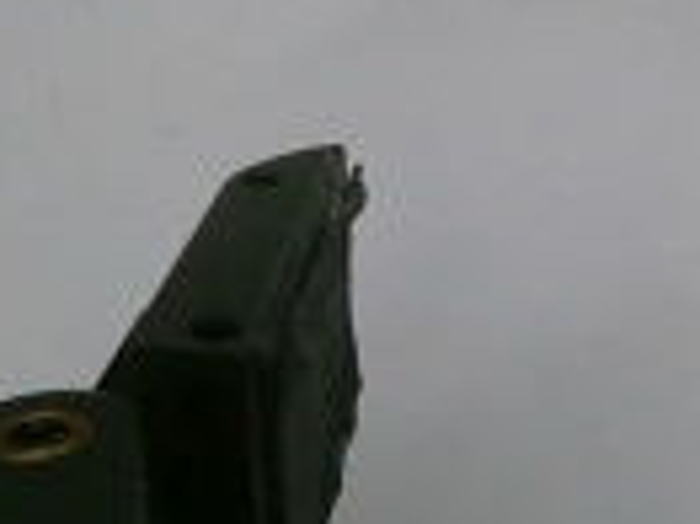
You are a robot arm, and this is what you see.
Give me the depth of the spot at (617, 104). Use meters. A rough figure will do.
0.19 m
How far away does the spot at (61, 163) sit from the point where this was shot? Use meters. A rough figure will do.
0.18 m
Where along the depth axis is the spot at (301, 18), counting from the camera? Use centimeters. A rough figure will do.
20 cm
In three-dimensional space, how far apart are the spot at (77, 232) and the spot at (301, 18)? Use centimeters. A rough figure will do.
6 cm
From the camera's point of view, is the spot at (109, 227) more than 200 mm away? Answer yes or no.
No
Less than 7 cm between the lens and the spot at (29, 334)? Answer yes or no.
No
